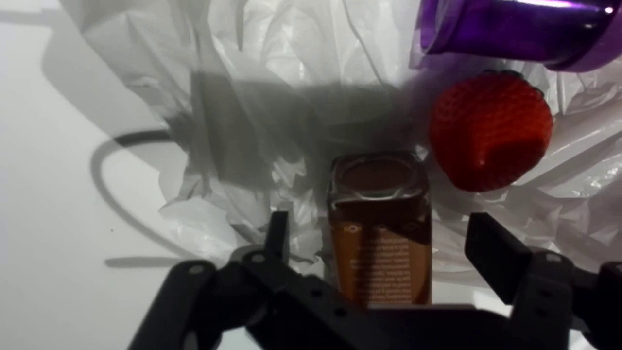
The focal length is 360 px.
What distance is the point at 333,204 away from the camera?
143 mm

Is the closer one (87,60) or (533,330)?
(533,330)

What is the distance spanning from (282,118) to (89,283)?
0.20 metres

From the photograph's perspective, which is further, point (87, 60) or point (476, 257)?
point (87, 60)

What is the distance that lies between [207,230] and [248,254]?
0.346ft

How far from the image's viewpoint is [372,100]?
0.15 meters

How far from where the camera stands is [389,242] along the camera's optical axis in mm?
144

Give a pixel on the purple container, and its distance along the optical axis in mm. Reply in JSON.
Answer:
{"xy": [525, 33], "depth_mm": 108}

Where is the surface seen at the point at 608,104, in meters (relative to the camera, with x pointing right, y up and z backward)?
(0.117, 0.029, -0.142)

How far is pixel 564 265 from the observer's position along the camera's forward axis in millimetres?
114

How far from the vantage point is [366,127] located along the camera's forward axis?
6.47 inches

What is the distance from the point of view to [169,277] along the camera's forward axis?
10.5 cm

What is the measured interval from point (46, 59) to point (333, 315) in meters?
0.19

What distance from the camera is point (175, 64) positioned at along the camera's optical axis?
0.15 metres

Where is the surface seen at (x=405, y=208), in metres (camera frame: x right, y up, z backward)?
(0.036, -0.012, -0.138)

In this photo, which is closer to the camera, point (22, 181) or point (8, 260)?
point (22, 181)

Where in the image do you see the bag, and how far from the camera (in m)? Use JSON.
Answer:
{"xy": [271, 127], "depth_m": 0.171}

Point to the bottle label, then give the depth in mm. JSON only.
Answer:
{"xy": [388, 272], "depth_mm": 150}

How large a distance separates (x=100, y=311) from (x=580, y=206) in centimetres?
32.0

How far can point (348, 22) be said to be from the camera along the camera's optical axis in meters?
0.14
